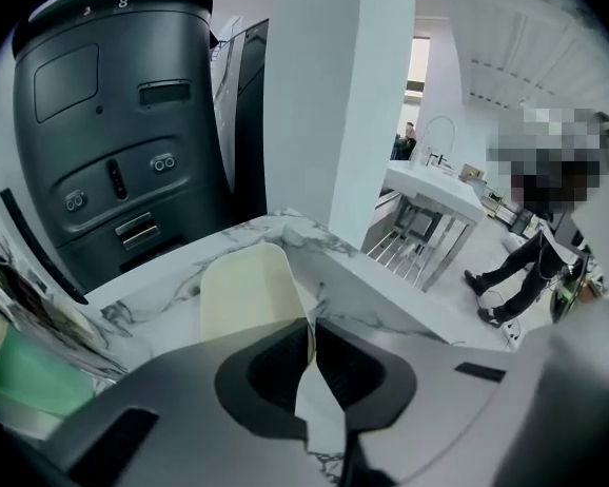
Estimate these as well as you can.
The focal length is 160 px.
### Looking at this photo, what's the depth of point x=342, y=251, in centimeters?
14.1 cm.

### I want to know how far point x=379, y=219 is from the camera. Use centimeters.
119.2 cm.

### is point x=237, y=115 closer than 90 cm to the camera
Yes.

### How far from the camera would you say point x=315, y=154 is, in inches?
9.6 in.

